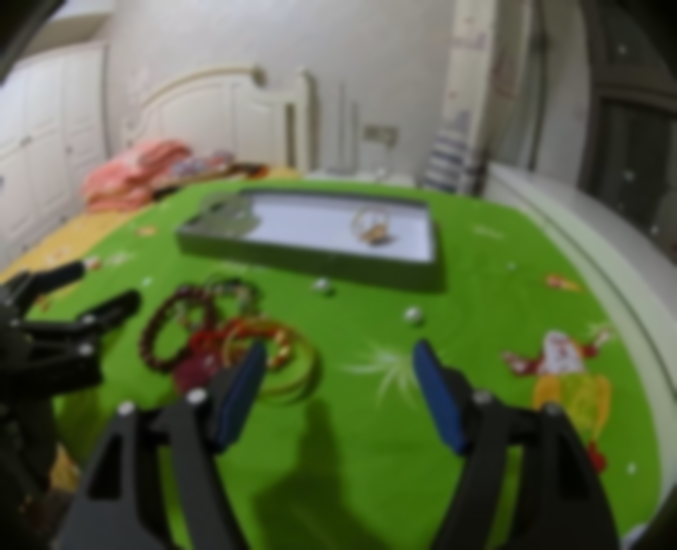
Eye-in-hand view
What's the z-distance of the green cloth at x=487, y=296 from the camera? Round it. 22 cm
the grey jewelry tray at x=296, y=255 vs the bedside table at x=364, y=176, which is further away the bedside table
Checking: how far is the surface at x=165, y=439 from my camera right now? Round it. 6 cm
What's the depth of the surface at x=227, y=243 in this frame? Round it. 25 cm
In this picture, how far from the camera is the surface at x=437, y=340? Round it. 18 cm
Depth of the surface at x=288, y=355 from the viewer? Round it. 17 cm
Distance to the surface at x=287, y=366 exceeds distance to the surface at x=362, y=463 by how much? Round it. 5 cm
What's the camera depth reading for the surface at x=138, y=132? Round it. 125 cm
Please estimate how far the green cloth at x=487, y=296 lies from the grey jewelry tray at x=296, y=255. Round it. 18 cm
